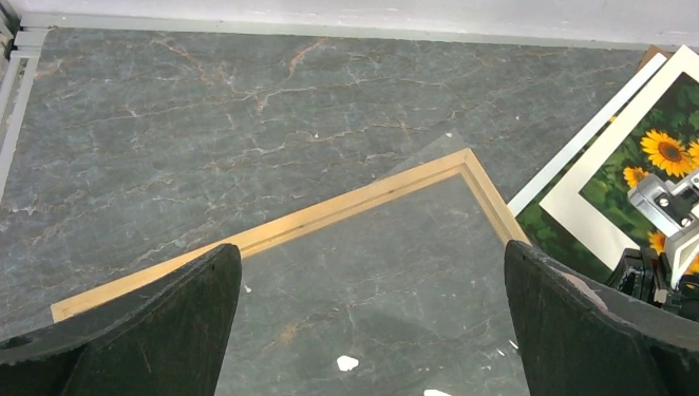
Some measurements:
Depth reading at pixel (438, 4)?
23.2 inches

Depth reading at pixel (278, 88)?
21.4 inches

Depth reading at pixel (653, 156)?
21.9 inches

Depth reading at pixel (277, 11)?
22.9 inches

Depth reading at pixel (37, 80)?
20.2 inches

